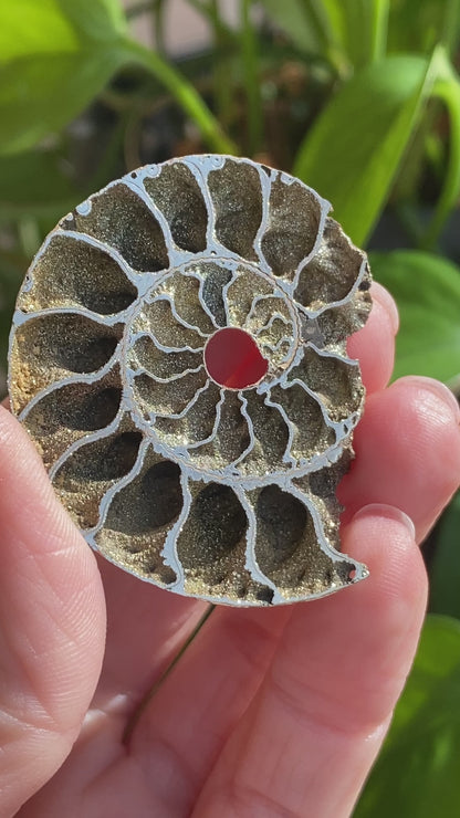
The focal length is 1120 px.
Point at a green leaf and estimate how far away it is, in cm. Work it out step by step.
Position in the image: (365, 139)
Endpoints: (336, 217), (405, 55)
Size in pixels = sqrt((405 - 336)^2 + (217 - 55)^2) = 176 px
True size ≈ 3.5 cm
Distance = focal length * true size / size in pixels = 1120 * 3.5 / 176 = 22.3 cm
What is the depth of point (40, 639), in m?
0.176
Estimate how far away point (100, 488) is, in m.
0.198
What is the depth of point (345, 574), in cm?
19.1
